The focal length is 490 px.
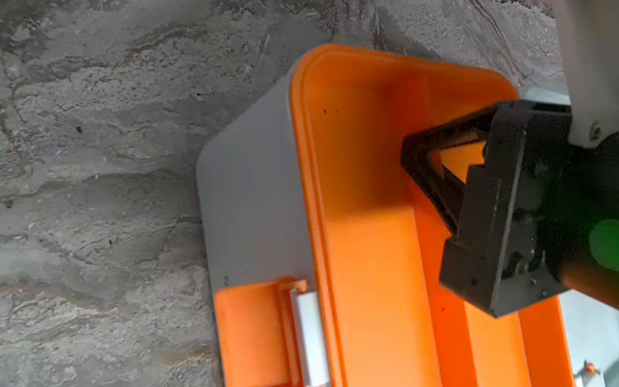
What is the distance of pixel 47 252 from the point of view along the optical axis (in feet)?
0.868

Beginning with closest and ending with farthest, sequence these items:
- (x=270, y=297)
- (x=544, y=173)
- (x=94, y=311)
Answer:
1. (x=544, y=173)
2. (x=270, y=297)
3. (x=94, y=311)

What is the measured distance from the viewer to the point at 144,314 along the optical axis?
279 mm

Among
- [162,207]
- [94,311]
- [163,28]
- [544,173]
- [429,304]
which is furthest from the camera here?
[163,28]

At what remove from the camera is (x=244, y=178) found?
24.2 centimetres

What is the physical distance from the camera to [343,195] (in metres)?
0.228

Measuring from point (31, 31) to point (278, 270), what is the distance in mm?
174

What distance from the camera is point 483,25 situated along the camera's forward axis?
481 mm

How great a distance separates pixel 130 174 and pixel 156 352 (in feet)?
0.294

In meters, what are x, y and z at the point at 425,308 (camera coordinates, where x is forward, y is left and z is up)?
(0.246, -0.061, -0.056)

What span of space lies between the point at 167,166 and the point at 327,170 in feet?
0.373

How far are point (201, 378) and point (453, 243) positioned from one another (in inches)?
6.96

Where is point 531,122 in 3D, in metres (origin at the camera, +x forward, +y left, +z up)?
(0.146, -0.071, 0.021)

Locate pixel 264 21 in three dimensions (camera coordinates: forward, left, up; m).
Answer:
(0.351, 0.026, 0.109)

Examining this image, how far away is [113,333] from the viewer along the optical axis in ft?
0.889

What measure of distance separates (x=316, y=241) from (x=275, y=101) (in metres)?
0.058

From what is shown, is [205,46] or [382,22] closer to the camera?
[205,46]

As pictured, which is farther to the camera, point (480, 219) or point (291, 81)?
point (291, 81)

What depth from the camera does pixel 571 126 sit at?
0.507 feet

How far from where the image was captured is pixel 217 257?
0.282 metres

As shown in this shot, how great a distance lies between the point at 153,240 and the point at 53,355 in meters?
0.067

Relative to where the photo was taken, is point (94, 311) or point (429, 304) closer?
point (429, 304)

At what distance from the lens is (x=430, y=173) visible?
232 millimetres
